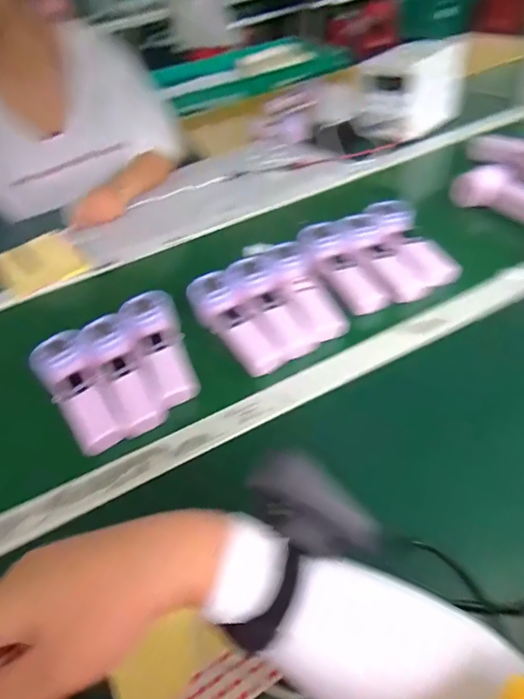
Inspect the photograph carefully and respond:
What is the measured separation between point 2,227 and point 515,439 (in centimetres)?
111.5

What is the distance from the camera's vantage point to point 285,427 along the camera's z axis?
45.9 cm

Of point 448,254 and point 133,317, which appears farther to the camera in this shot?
point 448,254

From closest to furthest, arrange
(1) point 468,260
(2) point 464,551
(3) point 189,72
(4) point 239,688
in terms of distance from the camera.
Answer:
(4) point 239,688, (2) point 464,551, (1) point 468,260, (3) point 189,72

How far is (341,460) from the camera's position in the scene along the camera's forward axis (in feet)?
1.488

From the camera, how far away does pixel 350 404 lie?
0.465 m

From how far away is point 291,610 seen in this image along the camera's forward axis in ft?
0.734

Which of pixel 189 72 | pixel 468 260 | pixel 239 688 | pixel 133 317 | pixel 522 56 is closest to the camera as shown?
pixel 239 688

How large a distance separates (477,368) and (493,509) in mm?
140

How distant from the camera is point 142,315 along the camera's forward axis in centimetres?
54.5

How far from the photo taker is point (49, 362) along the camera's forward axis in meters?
0.514

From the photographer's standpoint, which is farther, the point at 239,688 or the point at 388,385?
the point at 388,385

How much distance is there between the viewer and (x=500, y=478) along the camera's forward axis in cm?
42.4

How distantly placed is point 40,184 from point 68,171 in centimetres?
7.6

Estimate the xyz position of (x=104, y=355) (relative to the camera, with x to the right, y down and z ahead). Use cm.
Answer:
(-19.1, 0.8, 52.5)

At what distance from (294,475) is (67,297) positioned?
0.606m

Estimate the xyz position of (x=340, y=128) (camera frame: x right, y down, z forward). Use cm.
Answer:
(16.9, -47.3, 92.4)

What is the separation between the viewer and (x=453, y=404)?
455mm

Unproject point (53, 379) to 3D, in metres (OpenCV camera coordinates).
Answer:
(-0.246, 0.035, 0.508)

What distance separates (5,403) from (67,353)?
24.1cm

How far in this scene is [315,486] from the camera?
0.261 meters

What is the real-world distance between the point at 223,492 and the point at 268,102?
3.678 ft

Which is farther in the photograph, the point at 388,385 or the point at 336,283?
the point at 336,283
